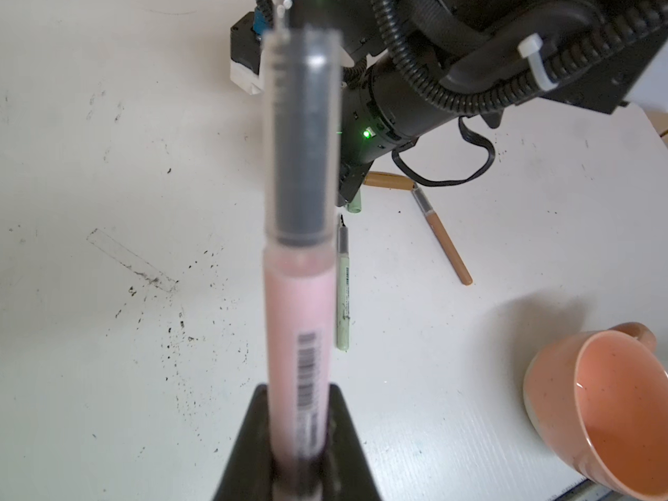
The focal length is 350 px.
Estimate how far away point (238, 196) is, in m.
0.352
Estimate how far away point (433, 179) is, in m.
0.420
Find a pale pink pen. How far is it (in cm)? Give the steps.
Pixel: (293, 368)
Opposite edges: (264, 273), (335, 272)
Apparent size = √((335 − 264)² + (273 − 272)²) = 71 px
Real size ≈ 1.1 cm
Depth = focal length × real size ÷ apparent size = 350 × 1.1 ÷ 71 = 5.4 cm
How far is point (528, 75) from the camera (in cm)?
15.2
